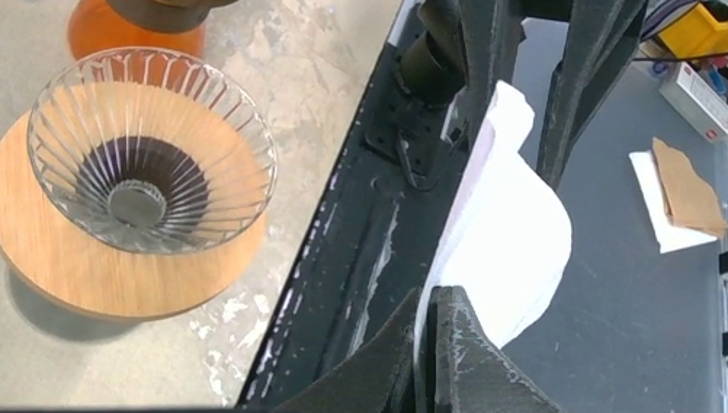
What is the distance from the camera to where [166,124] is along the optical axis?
318 millimetres

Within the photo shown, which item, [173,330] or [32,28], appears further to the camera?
[32,28]

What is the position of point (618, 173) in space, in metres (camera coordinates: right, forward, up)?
(0.305, 0.711, 0.039)

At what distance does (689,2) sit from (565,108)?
0.68 m

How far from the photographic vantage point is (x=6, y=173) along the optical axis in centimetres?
29.6

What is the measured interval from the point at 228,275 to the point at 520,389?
0.25 m

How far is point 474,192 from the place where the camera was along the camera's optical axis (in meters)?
0.16

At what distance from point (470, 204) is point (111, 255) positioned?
0.20m

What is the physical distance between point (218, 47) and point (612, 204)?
0.45 m

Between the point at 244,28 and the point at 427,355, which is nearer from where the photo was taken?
the point at 427,355

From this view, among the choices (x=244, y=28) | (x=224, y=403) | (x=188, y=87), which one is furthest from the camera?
(x=244, y=28)

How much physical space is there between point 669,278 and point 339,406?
70.6cm

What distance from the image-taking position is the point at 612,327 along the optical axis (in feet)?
2.02

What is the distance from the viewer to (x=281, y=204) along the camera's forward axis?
51.2cm

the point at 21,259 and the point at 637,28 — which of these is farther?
the point at 21,259

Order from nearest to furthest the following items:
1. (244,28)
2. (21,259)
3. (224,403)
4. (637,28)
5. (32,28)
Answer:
(637,28) < (21,259) < (224,403) < (32,28) < (244,28)

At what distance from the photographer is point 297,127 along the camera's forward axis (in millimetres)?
547

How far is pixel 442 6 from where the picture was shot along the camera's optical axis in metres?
0.50

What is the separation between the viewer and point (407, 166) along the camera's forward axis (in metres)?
0.57

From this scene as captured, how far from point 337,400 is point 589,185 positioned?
65.0 centimetres

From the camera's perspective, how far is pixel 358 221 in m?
0.53

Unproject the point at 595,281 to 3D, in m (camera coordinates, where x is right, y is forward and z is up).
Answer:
(0.243, 0.629, -0.079)

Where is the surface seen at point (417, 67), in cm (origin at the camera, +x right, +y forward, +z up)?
(5.1, 57.9, 12.9)
